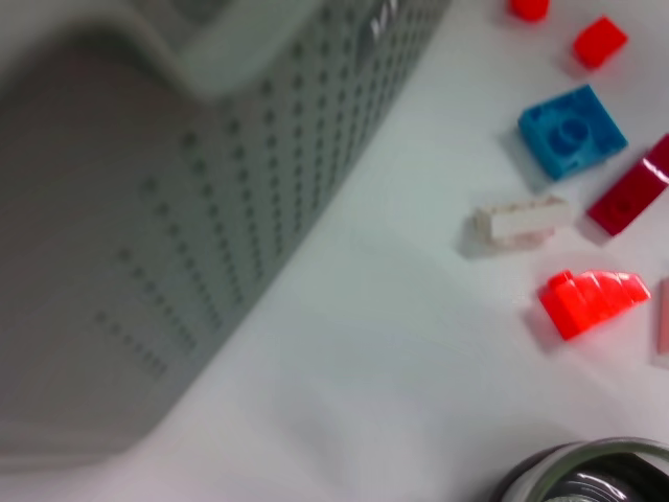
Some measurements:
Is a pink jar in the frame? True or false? False
